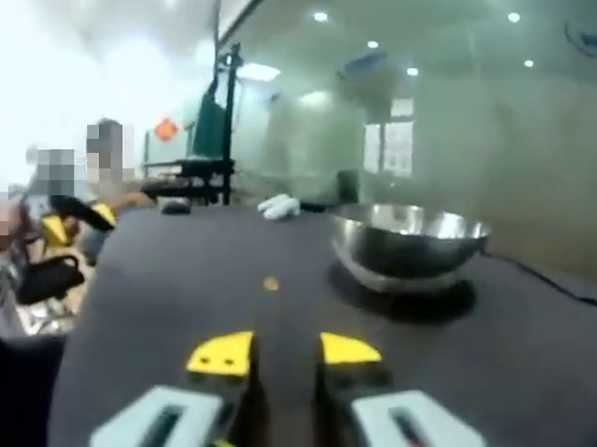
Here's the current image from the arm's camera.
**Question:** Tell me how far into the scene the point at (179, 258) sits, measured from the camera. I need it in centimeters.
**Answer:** 34.9

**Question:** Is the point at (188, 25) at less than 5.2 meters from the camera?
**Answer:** Yes

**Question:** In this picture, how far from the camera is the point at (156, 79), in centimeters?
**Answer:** 257.7

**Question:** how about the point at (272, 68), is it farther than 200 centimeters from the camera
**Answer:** No

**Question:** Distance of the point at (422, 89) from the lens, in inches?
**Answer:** 22.2

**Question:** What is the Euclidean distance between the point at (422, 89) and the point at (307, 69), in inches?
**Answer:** 23.8

